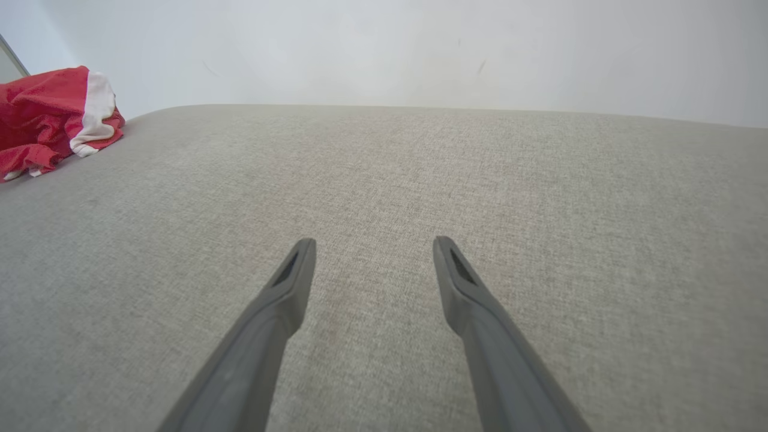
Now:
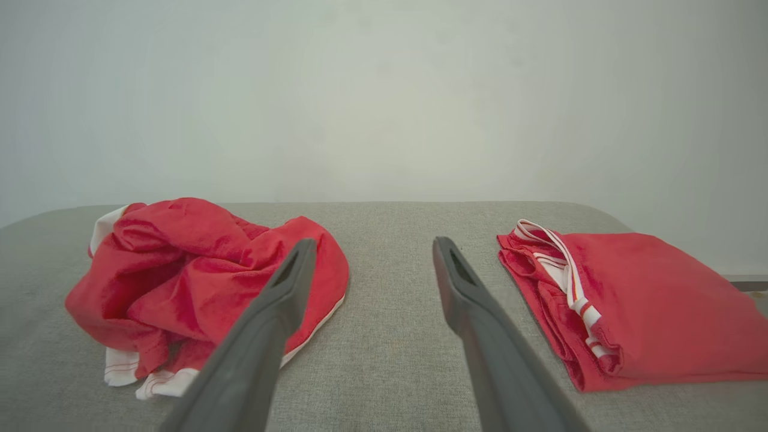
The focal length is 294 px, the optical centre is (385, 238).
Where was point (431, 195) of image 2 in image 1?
[666, 114]
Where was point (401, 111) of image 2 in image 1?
out of view
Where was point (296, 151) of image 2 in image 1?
[451, 29]
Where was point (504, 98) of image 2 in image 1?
out of view
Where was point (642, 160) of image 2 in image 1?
out of view
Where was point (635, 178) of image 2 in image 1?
out of view
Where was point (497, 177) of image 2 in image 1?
out of view
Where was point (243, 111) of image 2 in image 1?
out of view
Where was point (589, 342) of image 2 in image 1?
out of view
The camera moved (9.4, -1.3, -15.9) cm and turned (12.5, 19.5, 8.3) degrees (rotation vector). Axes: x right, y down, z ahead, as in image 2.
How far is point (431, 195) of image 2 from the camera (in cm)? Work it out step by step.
Match in image 1: (666, 114)
Lens distortion: too large to triangulate
Depth: about 65.3 cm
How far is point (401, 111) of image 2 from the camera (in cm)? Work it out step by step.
Match in image 1: out of view, so can't triangulate
Depth: about 57.2 cm
